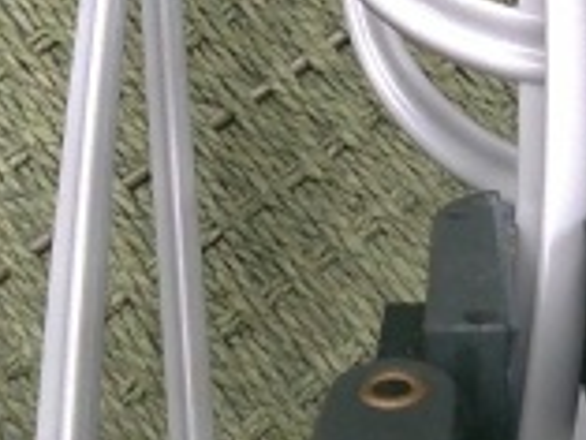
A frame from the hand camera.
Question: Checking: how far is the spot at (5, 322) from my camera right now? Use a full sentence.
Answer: Relative to the camera, the spot at (5, 322) sits at a depth of 0.218m.

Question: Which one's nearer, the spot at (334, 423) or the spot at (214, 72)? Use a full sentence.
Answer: Of the spot at (214, 72) and the spot at (334, 423), the one nearer the lens is the spot at (334, 423).

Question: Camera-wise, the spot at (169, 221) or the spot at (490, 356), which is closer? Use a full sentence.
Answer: Weighing the spot at (169, 221) against the spot at (490, 356) for camera distance, the nearer is the spot at (490, 356).

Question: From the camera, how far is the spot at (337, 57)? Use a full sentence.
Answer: The image puts the spot at (337, 57) at a depth of 0.219m.

